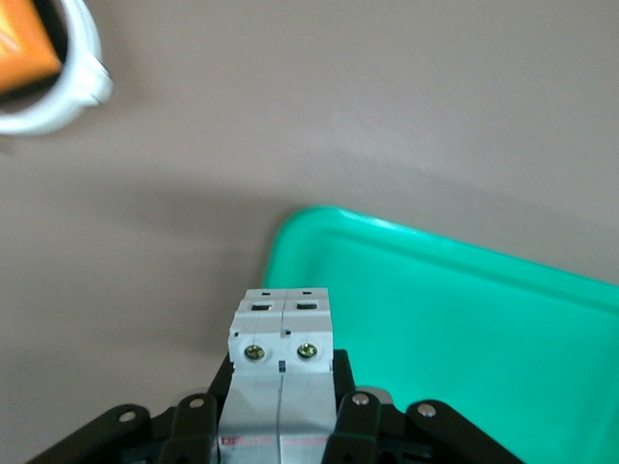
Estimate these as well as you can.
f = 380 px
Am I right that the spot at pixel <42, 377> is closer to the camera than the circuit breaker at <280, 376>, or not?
no
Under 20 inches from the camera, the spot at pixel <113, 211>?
yes
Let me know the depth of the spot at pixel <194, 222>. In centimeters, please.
28.2 centimeters
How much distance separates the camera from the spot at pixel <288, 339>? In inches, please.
5.1 inches
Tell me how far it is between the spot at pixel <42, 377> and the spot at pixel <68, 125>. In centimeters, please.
20.0 centimeters
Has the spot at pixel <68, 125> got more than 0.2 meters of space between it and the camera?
yes
